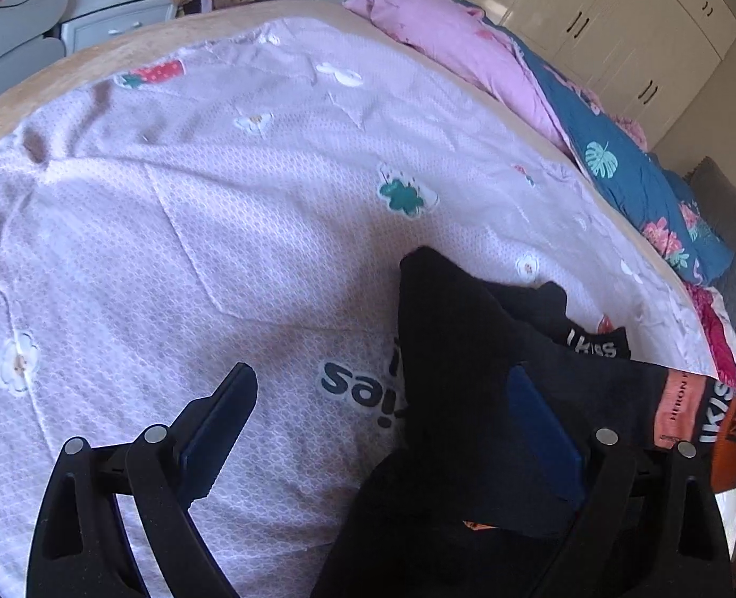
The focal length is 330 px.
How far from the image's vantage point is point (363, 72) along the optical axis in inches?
15.12

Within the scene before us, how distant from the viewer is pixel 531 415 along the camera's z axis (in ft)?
0.29

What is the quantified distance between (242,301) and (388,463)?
0.11m

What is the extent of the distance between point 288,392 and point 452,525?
10.8 centimetres

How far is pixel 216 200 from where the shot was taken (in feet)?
0.60

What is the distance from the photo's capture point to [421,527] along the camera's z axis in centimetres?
12.9

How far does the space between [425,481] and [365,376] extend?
0.07 m

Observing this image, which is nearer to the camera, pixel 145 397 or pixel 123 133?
pixel 145 397

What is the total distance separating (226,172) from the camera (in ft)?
0.64

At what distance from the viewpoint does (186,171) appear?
182 mm

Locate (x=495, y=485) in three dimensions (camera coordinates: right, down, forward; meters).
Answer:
(0.064, 0.096, 0.139)

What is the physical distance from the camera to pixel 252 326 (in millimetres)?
162

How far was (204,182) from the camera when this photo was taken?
0.598 ft

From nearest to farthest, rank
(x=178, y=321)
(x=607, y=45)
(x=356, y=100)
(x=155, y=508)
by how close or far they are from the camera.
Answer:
(x=155, y=508) → (x=178, y=321) → (x=356, y=100) → (x=607, y=45)

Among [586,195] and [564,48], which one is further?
[564,48]

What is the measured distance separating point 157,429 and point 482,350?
15.6 centimetres

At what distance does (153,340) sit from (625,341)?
427mm

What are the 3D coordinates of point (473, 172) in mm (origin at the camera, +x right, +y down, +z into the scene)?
(124, -148, 351)

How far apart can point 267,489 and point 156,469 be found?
8.4 centimetres

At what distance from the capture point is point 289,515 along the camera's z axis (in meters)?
0.12

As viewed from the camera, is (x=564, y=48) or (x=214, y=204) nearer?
(x=214, y=204)

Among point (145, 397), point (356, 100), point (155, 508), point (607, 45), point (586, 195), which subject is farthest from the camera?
point (607, 45)

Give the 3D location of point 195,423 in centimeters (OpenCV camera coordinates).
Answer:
(-4.7, 3.4, 7.5)
